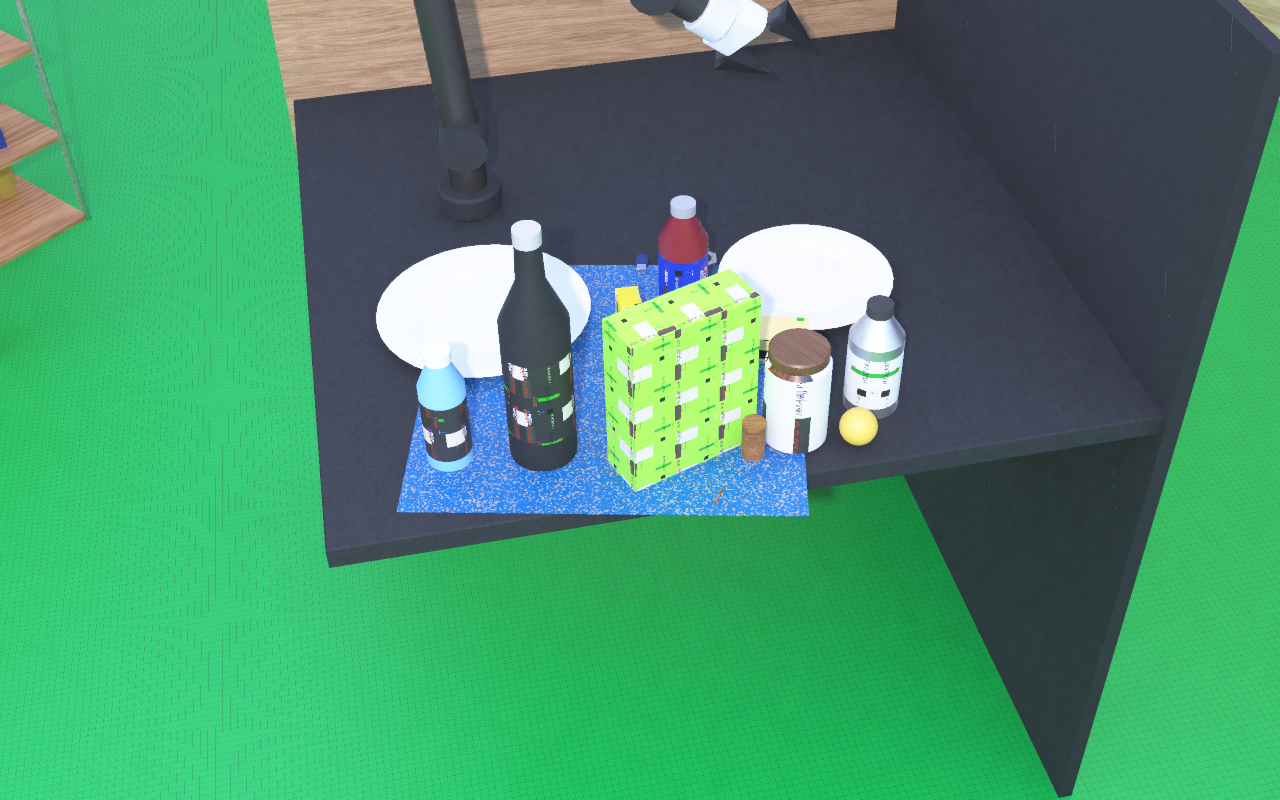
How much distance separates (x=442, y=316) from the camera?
1890mm

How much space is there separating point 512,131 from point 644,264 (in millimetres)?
388

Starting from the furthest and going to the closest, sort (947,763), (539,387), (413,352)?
(947,763), (413,352), (539,387)

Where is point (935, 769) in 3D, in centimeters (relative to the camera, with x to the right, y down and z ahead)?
(44.0, 55.0, 226.7)

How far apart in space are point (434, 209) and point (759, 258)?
1.490 feet

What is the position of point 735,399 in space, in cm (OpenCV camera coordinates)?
(10.4, -0.1, 166.0)

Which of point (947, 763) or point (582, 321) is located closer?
point (582, 321)

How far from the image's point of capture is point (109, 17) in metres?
4.085

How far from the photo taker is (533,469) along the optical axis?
5.533 feet

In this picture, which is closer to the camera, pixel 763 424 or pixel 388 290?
pixel 763 424

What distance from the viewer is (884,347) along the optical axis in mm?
1675

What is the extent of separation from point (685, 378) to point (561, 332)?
0.455ft

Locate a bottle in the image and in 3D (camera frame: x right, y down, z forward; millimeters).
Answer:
(682, 247), at (50, -180, 1793)

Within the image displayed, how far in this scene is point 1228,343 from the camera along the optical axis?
299.0cm

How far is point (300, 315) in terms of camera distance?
3108 mm

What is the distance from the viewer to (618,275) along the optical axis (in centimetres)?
195.3

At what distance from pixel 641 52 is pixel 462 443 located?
0.929 m

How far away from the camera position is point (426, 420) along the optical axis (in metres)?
1.647
